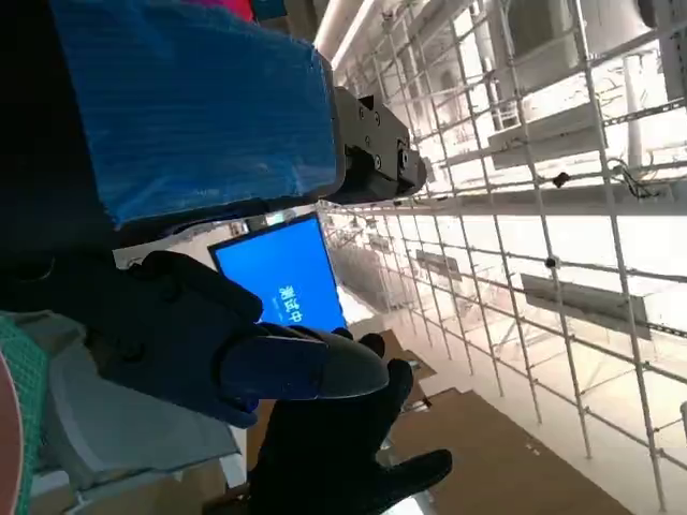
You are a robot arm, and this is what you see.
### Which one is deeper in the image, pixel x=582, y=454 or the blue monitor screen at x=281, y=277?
Pixel x=582, y=454

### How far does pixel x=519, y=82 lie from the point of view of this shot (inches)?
113.2 in

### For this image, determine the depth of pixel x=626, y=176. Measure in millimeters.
2295 mm

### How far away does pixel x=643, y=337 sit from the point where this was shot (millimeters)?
2620 mm

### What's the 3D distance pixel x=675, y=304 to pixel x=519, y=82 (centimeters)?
170.4 cm

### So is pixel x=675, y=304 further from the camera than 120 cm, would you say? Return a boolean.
True

